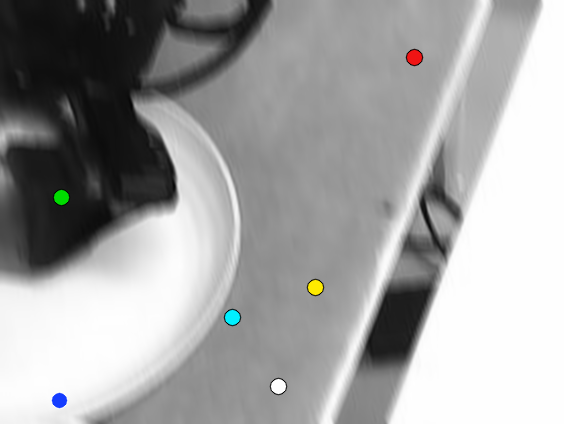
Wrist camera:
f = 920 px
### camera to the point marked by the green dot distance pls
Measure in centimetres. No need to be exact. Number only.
40

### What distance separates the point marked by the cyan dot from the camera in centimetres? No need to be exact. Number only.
45

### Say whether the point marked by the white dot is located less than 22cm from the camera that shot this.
No.

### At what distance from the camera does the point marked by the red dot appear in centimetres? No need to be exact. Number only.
54

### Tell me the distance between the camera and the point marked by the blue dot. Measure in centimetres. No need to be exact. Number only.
42

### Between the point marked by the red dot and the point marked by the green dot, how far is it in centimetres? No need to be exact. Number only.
23

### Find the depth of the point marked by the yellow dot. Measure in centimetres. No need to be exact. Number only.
45

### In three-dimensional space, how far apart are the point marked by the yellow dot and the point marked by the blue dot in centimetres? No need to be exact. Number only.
13

